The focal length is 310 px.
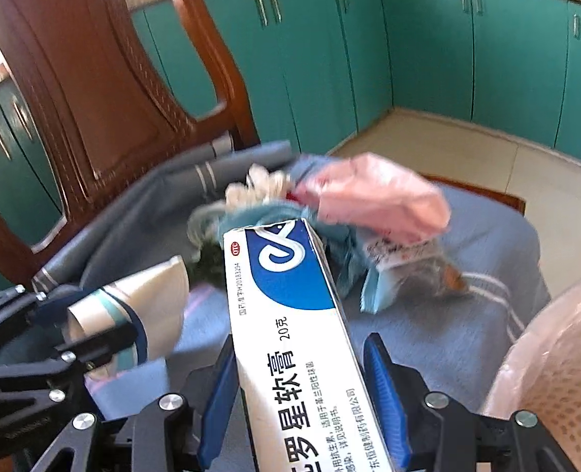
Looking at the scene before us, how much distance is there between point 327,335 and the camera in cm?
10.2

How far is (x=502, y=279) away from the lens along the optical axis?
0.665ft

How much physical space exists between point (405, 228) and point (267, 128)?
828 millimetres

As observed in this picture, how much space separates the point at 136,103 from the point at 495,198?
43.9 centimetres

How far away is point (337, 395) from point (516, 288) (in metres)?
0.20

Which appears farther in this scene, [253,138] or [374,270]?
[253,138]

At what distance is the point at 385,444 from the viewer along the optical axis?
74 mm

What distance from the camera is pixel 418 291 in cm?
21.0

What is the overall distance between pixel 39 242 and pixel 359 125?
51.03 inches

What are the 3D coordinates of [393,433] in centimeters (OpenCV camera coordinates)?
(2.8, 5.4, 7.0)

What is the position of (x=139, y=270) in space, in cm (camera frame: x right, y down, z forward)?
(-17.9, 3.8, 33.8)

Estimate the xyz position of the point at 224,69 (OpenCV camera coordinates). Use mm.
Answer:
(-100, -250, 412)

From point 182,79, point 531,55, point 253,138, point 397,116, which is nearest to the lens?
point 253,138

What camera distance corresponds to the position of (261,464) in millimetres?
74

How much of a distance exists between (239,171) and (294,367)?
1.100 ft

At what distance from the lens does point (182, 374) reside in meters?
0.22

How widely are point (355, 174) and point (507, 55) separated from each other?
1316mm

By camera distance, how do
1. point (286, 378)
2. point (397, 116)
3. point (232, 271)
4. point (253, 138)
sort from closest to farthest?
1. point (286, 378)
2. point (232, 271)
3. point (253, 138)
4. point (397, 116)

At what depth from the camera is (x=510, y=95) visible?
3.330 ft

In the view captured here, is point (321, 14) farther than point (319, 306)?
Yes

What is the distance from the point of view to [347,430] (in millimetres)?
79

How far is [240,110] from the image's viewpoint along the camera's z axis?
1.458 ft

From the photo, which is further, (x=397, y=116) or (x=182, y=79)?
(x=397, y=116)
